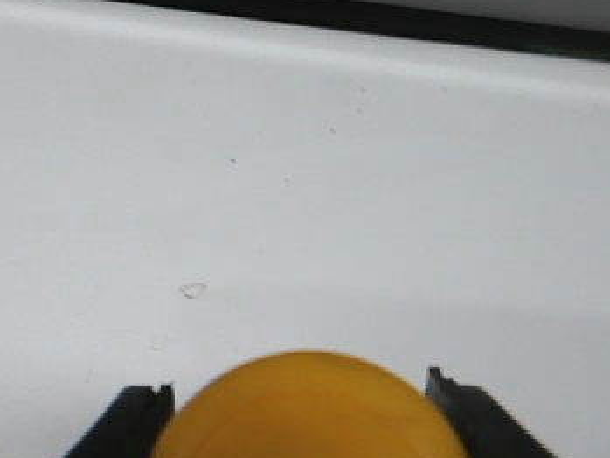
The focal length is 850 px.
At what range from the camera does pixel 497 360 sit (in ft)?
1.084

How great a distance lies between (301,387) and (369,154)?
0.252 m

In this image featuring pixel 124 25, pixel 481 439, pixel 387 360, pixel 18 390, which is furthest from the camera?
pixel 124 25

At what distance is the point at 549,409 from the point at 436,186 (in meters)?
0.097

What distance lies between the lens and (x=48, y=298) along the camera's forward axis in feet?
1.022

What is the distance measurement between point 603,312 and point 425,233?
0.077 meters

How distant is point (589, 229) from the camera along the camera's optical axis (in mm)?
353

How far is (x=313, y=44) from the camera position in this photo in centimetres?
35.8

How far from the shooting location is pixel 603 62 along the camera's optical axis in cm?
38.3

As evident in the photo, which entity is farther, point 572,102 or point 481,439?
point 572,102

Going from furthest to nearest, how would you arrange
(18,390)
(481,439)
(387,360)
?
(387,360), (18,390), (481,439)

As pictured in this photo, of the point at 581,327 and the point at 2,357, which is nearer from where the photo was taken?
the point at 2,357

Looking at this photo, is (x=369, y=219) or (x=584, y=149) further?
(x=584, y=149)

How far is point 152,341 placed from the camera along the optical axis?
0.313 metres

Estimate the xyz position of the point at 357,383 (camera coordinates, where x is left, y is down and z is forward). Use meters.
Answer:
(-0.006, 0.019, 0.103)

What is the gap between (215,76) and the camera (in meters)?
0.347

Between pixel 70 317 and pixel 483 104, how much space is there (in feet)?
0.617

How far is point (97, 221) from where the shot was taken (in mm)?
323

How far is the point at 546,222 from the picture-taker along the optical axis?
351mm

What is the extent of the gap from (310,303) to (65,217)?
9.8 cm

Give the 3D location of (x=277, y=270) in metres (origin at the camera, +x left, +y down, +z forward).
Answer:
(0.011, 0.016, 0.328)

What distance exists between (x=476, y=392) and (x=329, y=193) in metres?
0.227

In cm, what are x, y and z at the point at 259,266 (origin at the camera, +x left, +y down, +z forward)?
(1.7, 1.4, 32.7)
